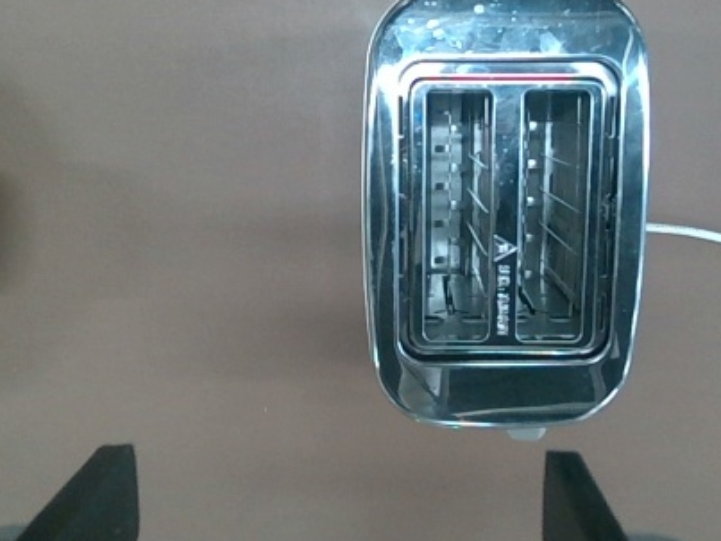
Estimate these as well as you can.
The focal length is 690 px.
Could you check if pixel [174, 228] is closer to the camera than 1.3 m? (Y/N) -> Y
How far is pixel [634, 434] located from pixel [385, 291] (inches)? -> About 12.8 in.
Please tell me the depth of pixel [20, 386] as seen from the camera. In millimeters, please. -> Estimated at 616 mm.
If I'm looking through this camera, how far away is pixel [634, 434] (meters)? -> About 0.590 m from the camera.
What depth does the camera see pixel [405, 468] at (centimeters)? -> Around 61.1 cm.
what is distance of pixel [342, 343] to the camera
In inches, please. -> It's 23.1 in away.
